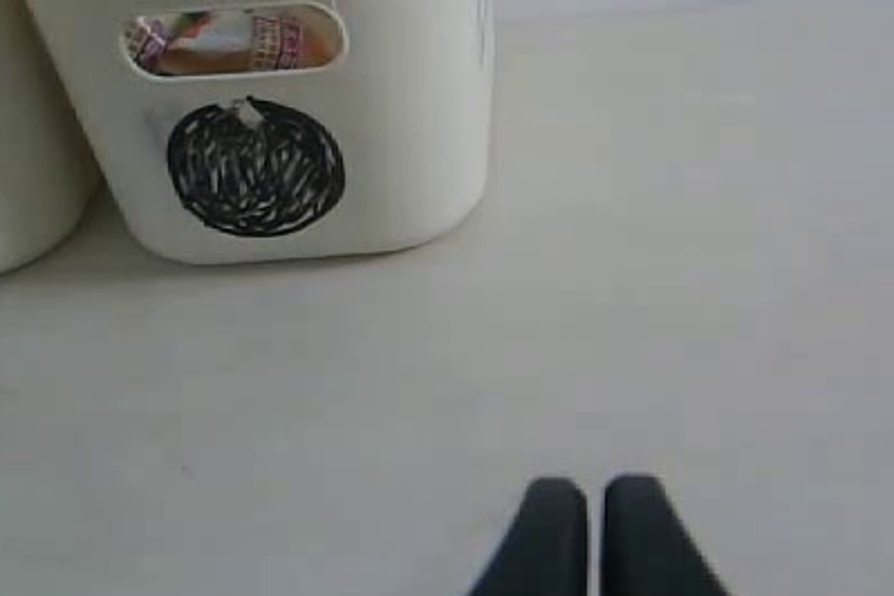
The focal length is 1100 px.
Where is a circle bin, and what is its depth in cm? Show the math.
Position in the image: (355, 153)
Edges: (44, 39), (487, 7)
Apparent size = sqrt((487 - 44)^2 + (39 - 7)^2) = 444 px
Physical size: about 16.6 cm
Depth = focal length * physical size / apparent size = 1100 * 16.6 / 444 = 41.1 cm
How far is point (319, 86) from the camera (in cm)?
41.4
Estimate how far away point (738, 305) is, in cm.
43.0
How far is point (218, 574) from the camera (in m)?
0.338
